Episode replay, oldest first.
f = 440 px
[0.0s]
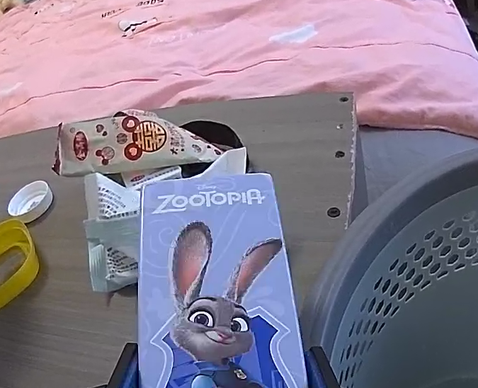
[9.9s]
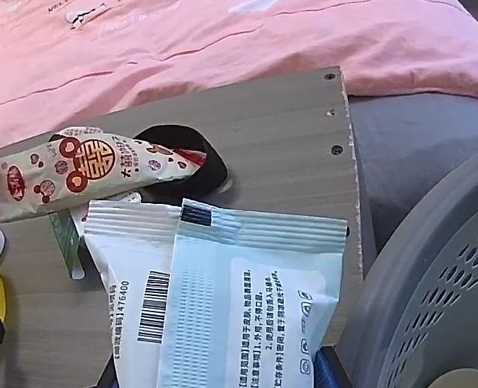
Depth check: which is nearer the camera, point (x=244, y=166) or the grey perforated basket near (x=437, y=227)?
Closer: the grey perforated basket near (x=437, y=227)
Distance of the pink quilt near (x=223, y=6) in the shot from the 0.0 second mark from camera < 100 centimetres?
Yes.
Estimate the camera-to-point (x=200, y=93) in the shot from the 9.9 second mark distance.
Roughly 30.8 centimetres from the viewpoint.
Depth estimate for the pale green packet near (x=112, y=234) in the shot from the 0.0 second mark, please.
23.0 centimetres or so.
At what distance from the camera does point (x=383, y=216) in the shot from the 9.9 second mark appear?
About 39.5 centimetres from the camera.
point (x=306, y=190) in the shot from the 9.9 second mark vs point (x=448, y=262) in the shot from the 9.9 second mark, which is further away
Point (x=306, y=190) in the shot from the 9.9 second mark is deeper.
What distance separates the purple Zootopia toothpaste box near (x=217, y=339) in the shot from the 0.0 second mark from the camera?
I'd say 10.8 centimetres.
